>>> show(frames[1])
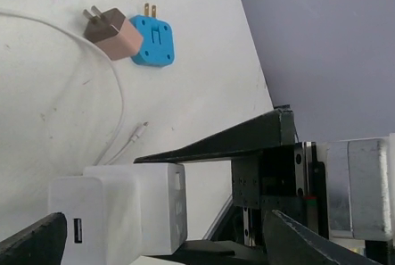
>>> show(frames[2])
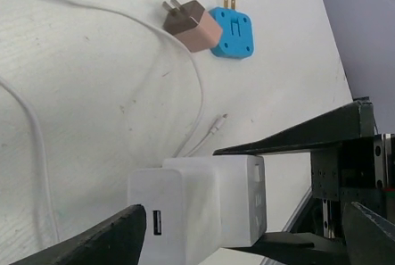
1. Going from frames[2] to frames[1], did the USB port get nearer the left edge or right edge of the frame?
left edge
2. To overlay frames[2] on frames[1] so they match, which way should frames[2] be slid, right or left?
left
